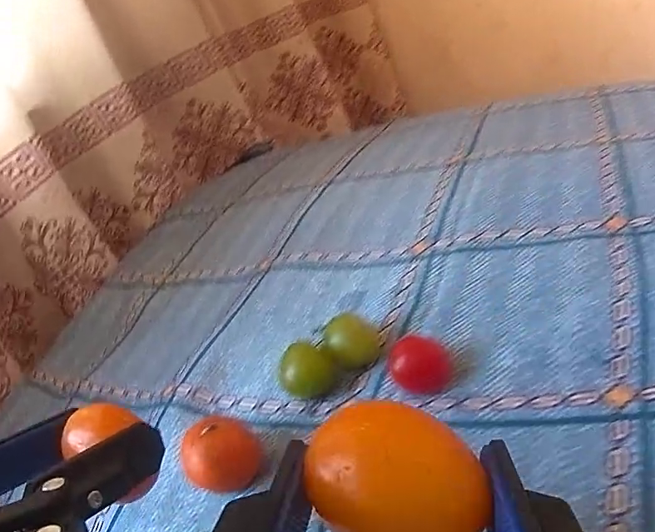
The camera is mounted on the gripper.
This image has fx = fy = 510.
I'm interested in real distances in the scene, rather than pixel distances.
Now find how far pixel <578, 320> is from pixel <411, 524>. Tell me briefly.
About 0.166 m.
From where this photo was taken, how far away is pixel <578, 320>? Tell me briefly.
It's about 0.220 m away.
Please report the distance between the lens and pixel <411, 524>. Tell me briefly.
The depth is 0.092 m.
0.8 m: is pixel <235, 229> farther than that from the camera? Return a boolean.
false
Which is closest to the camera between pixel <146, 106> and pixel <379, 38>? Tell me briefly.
Pixel <146, 106> is closest.
